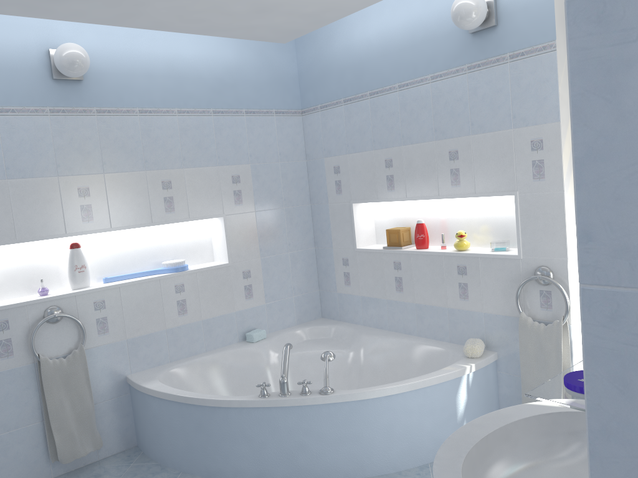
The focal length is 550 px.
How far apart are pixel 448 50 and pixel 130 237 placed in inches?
88.1

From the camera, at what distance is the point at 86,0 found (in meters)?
2.47

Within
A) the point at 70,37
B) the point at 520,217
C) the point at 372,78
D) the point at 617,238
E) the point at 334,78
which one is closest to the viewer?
the point at 617,238

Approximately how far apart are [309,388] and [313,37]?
2.45 metres

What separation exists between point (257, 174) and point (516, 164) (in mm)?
1796

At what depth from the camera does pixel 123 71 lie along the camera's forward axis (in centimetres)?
330

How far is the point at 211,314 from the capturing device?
12.1 feet

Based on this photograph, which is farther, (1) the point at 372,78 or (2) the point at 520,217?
(1) the point at 372,78

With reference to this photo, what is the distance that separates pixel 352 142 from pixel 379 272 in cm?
90

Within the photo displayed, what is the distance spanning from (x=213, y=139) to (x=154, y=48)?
661 mm

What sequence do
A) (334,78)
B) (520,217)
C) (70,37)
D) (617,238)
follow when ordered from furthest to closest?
(334,78) > (70,37) > (520,217) > (617,238)

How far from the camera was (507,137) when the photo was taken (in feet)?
9.43

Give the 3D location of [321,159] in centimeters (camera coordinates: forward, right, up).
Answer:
(404, 2, 58)

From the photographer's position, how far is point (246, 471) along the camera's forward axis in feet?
9.27

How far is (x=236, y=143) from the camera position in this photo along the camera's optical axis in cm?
380

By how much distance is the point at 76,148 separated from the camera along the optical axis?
314cm

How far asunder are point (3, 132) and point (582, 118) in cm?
303

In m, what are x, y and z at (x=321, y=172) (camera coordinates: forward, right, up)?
(4.07, 0.02, 0.49)

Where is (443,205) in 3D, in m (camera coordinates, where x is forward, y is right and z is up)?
(3.49, 0.79, 0.21)

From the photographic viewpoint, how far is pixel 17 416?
2.97m

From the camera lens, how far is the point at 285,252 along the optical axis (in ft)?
13.4

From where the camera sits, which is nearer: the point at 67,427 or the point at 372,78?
the point at 67,427

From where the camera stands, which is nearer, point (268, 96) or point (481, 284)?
point (481, 284)
